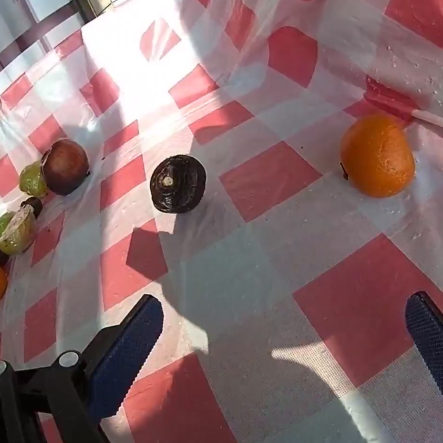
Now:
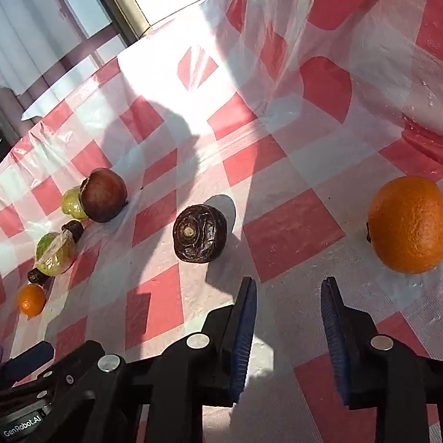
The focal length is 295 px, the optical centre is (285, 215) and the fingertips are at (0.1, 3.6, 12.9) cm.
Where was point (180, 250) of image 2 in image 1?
[159, 200]
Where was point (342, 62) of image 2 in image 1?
[311, 31]
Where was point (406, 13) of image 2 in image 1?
out of view
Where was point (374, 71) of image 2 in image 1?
[342, 38]
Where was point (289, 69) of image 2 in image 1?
[260, 38]
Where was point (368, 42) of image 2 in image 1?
[339, 13]
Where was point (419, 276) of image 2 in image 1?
[396, 200]
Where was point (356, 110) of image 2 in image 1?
[320, 75]
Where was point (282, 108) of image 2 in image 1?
[245, 76]
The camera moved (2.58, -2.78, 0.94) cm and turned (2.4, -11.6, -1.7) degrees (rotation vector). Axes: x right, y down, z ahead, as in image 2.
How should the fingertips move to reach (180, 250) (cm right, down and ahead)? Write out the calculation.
Same point in image 1: (159, 200)
Lens distortion: small
With the camera's turn undone = (159, 200) rotated by (-2.4, 11.6, 1.7) degrees = (225, 210)
Parallax in x = 225 − 180 = 45 px
Pixels from centre = 225 − 285 = -60 px
Depth = (focal length × move right − pixels from centre × move ahead) / parallax = (295 × 2.58 − (-60) × 0.94) / 45 = (761.1 − (-56.4)) / 45 = 817.5 / 45 = 18.2 cm
Right of the camera ≈ -6.9 cm
Down from the camera ≈ 2.3 cm
From the fingertips = (right, down, depth) − fingertips = (-6.9, 2.3, 18.2) − (0.1, 3.6, 12.9) = (-7.0, -1.3, 5.3) cm
Between the fingers? no
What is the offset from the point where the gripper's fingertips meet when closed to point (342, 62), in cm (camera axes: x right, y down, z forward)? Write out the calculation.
Same point in image 1: (311, 31)
Lens distortion: large, but it has little effect on this depth
With the camera's turn undone = (311, 31) rotated by (-2.4, 11.6, 1.7) degrees = (377, 42)
Parallax in x = 377 − 342 = 35 px
Pixels from centre = 377 − 285 = 92 px
Depth = (focal length × move right − pixels from centre × move ahead) / parallax = (295 × 2.58 − 92 × 0.94) / 35 = (761.1 − 86.48) / 35 = 674.62 / 35 = 19.3 cm
Right of the camera ≈ 4.2 cm
Down from the camera ≈ -11.2 cm
From the fingertips = (right, down, depth) − fingertips = (4.2, -11.2, 19.3) − (0.1, 3.6, 12.9) = (4.1, -14.8, 6.4) cm
Between the fingers? no
